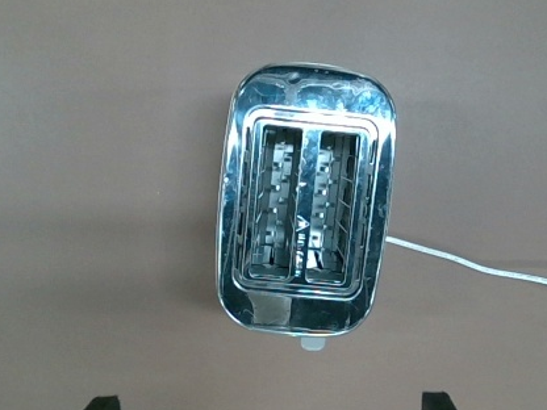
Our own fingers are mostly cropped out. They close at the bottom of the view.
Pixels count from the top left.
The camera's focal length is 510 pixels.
To reach the toaster, the hand has to go right.
From the viewpoint of this photo, the toaster is 46.2 cm away.
